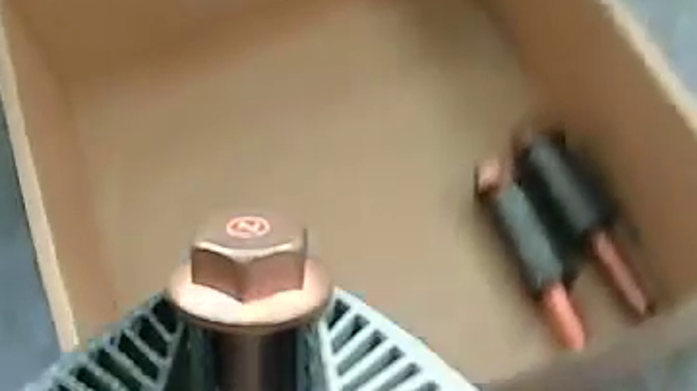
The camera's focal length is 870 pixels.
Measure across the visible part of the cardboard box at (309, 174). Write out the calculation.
Physical span ≈ 18.6 cm
Endpoints: (41, 267), (660, 55)
Span in pixels = sqrt((660 - 41)^2 + (267 - 55)^2) = 654 px
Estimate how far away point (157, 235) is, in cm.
31.9
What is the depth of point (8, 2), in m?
0.313
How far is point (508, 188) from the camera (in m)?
0.290
